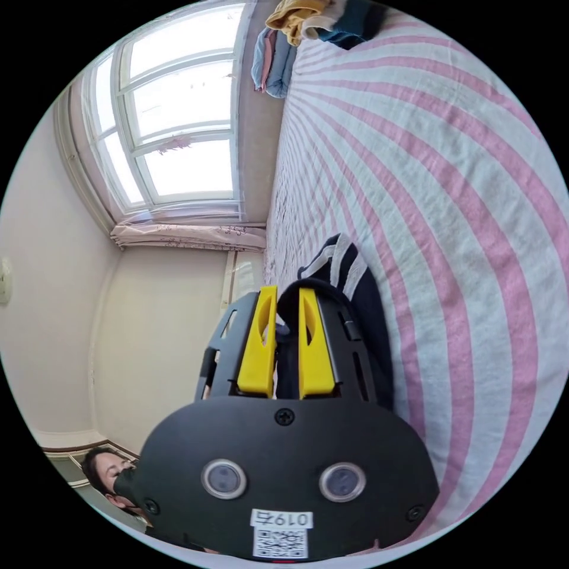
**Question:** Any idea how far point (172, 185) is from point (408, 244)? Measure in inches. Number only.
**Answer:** 119.3

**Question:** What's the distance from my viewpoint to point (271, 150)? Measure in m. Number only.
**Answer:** 1.353

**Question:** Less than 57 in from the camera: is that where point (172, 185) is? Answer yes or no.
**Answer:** no

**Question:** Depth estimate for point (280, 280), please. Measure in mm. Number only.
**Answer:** 995

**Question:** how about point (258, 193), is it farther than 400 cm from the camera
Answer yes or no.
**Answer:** no

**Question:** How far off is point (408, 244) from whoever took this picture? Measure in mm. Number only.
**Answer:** 102

